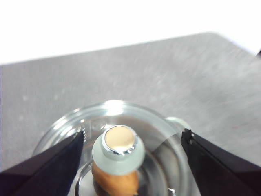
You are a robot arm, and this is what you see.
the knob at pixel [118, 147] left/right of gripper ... left
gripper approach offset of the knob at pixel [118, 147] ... 3 in
